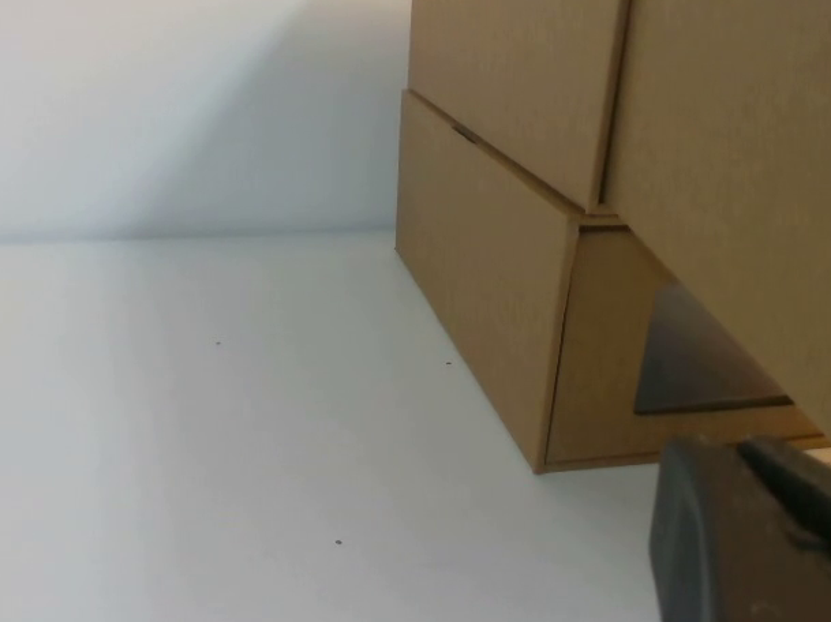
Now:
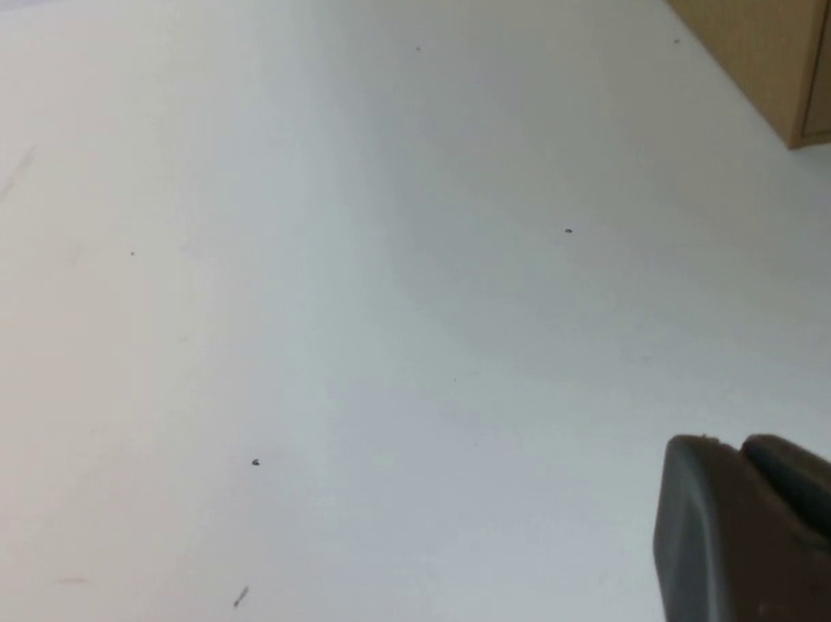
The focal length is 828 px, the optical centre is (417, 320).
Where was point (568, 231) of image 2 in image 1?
[338, 540]
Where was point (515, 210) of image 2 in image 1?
[289, 515]
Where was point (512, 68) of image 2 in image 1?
[303, 372]
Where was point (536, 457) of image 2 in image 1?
out of view
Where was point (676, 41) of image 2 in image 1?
[447, 363]
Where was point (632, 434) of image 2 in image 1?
out of view
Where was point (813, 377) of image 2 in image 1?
out of view
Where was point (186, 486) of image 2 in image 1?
out of view
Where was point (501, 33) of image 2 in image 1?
[297, 337]
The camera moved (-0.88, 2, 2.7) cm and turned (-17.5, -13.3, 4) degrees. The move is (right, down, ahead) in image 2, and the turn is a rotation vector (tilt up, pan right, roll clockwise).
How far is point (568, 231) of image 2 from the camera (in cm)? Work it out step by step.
Same point in image 1: (338, 540)
Lens distortion: small
Without the rotation = (338, 540) rotated by (17.5, 13.3, -4) degrees = (538, 280)
Parallax in y = 280 - 231 = 49 px
Pixels from centre = 280 - 320 = -40 px
Depth = (focal length * move down - pixels from centre * move ahead) / parallax = (828 * 2 - (-40) * 2.7) / 49 = (1656 - (-108)) / 49 = 1764 / 49 = 36.0 cm
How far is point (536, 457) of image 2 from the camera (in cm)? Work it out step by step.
Same point in image 1: out of view, so can't triangulate
Depth by eye ≈ 28.0 cm
